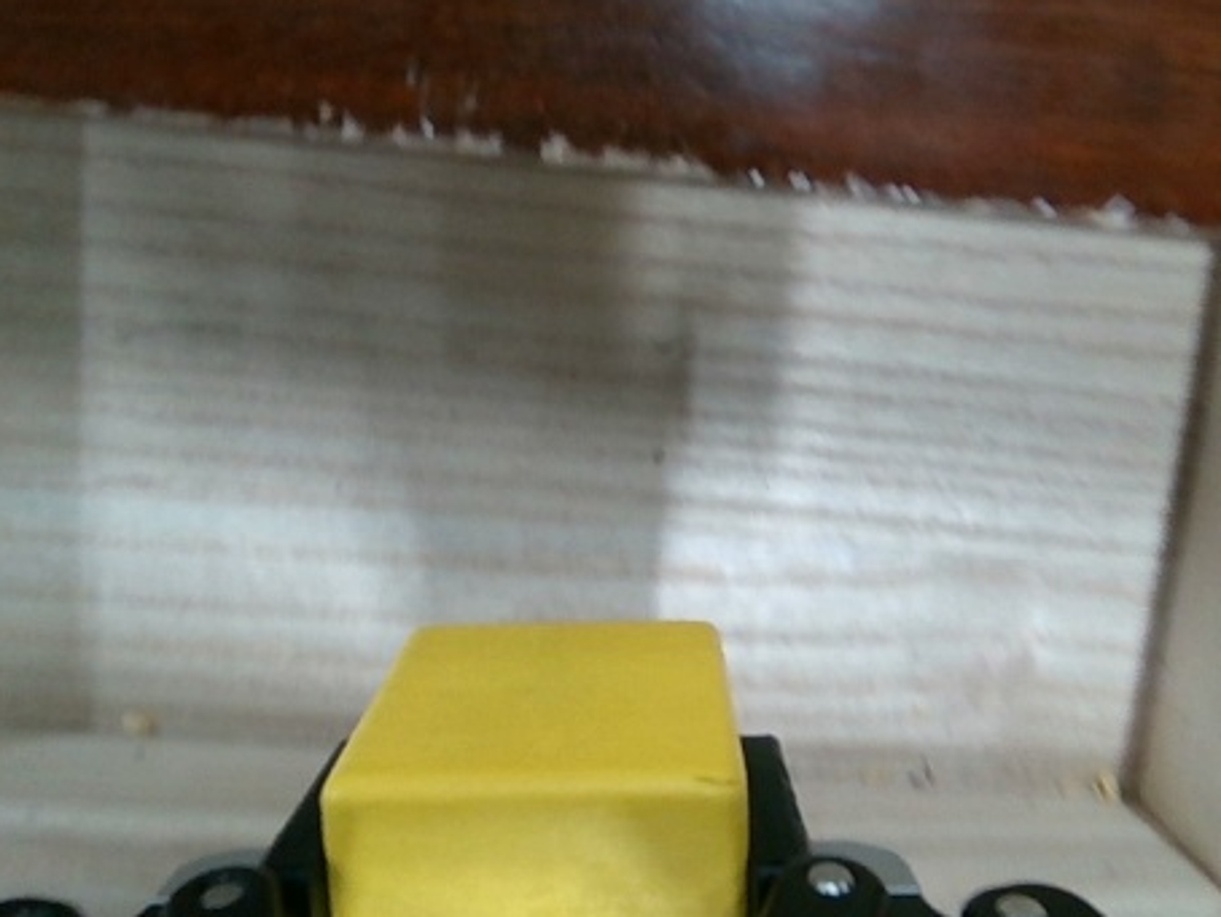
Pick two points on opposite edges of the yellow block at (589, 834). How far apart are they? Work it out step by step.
True span ≈ 4.9 cm
Opposite edges: (326, 834), (746, 834)
Span in the image = 746 - 326 = 420 px
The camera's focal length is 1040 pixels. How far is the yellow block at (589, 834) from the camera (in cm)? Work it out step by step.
Depth = focal length * true span / span in the image = 1040 * 4.9 / 420 = 12.1 cm
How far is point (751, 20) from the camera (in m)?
0.121
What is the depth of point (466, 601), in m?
0.216
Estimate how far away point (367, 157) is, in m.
0.205
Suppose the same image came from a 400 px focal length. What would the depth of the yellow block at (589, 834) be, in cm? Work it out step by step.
Depth = focal length * true span / span in the image = 400 * 4.9 / 420 = 4.7 cm
